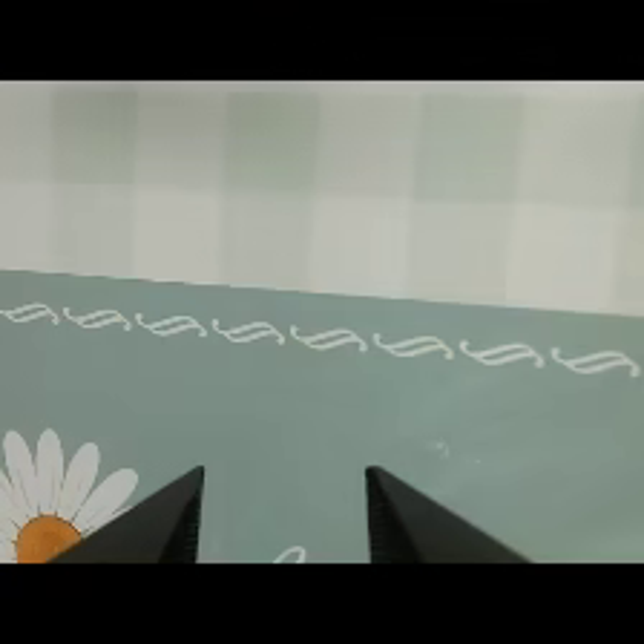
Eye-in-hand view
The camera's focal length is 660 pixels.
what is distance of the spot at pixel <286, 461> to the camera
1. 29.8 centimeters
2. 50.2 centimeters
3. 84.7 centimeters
1
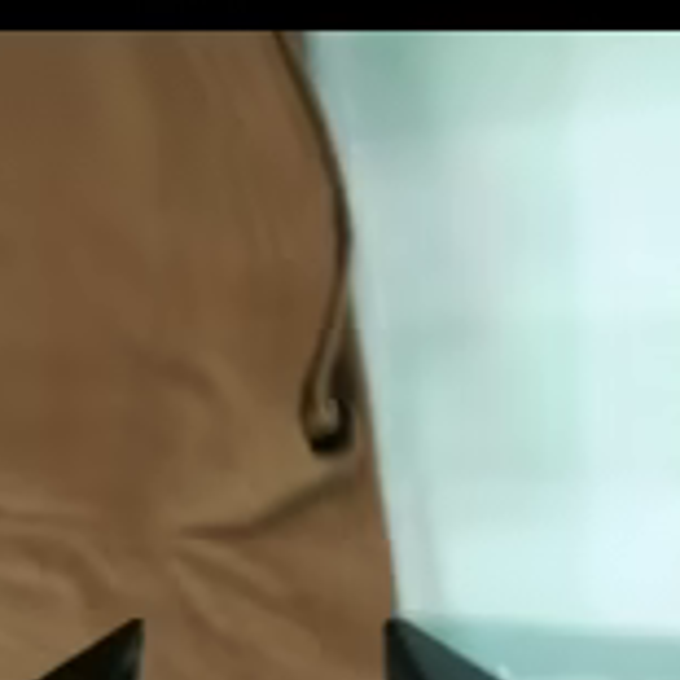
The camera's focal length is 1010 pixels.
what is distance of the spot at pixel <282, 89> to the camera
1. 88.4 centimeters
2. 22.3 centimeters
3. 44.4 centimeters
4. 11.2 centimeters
2
